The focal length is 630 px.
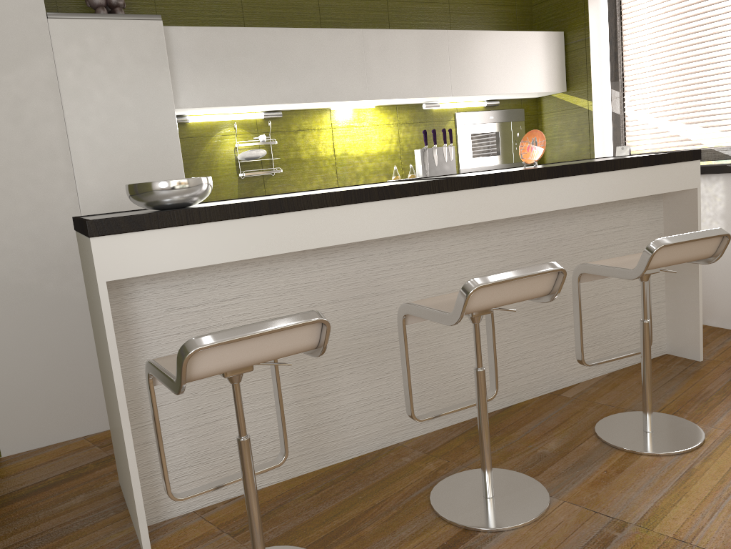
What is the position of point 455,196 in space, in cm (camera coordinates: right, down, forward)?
(37, -32, 257)

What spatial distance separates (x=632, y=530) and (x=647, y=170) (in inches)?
70.5

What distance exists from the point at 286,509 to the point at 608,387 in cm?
178

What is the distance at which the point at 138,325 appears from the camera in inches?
88.0

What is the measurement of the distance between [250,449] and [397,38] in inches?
120

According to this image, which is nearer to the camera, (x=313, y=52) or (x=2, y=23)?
(x=2, y=23)

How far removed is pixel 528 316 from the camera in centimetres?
310

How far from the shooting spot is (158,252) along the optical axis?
205cm

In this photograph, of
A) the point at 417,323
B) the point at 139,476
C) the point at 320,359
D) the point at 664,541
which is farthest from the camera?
the point at 417,323

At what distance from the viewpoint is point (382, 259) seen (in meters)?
2.68

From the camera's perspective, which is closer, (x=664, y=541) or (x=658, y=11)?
(x=664, y=541)

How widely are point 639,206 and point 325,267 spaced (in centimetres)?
186

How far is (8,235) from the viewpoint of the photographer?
3.02 metres

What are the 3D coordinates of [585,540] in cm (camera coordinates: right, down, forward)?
(69, 83, 197)

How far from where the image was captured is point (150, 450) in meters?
2.30

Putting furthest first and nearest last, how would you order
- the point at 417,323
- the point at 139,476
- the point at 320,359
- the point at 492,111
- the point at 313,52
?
the point at 492,111 > the point at 313,52 > the point at 417,323 > the point at 320,359 > the point at 139,476

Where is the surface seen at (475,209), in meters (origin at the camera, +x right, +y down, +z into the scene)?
(0.45, -0.27, 2.63)

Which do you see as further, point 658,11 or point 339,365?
point 658,11

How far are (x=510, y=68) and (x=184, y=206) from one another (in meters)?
3.01

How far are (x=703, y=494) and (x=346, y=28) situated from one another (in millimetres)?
3415

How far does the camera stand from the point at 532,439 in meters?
2.70

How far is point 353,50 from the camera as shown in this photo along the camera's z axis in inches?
154

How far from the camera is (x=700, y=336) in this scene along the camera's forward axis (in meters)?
3.42
